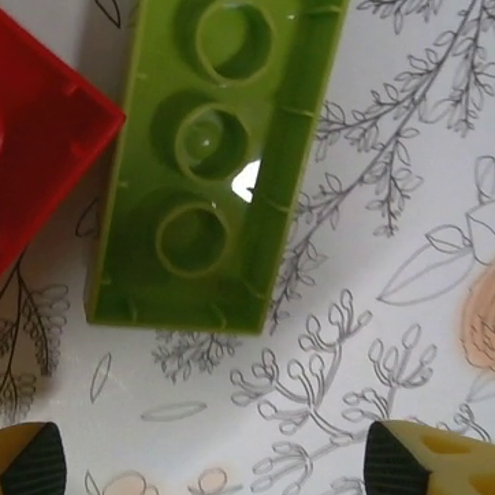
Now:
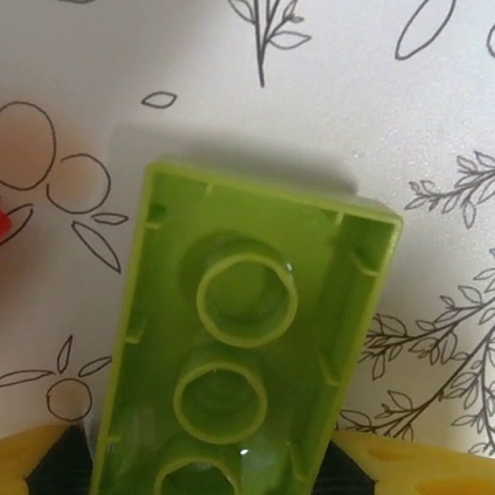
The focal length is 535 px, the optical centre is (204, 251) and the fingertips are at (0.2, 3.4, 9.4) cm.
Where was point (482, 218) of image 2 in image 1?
[406, 28]
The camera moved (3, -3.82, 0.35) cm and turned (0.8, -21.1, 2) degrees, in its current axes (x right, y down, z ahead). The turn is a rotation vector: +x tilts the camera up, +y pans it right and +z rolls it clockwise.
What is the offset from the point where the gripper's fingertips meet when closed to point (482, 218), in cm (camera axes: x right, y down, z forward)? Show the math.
In image 1: (406, 28)
Lens distortion: small
Corrected for the turn = (406, 28) rotated by (-0.8, 21.1, -2) degrees = (668, -30)
Shift in y = -30 − 218 = -248 px
Pixels from centre = -30 − 251 = -281 px
Depth = (focal length × move down − pixels from centre × move ahead) ÷ shift = (535 × (-3.82) − (-281) × 0.35) ÷ (-248) = (-2043.7 − (-98.35)) ÷ (-248) = -1945.35 ÷ (-248) = 7.8 cm
Right of the camera = (x − centre x) × depth ÷ focal length = (482 − 204) × 7.8 ÷ 535 = 4.1 cm
Down from the camera = (y − centre y) × depth ÷ focal length = (218 − 251) × 7.8 ÷ 535 = -0.5 cm
Offset = (right, down, depth) − fingertips = (4.1, -0.5, 7.8) − (0.2, 3.4, 9.4) = (3.9, -3.9, -1.6) cm
Between the fingers? no
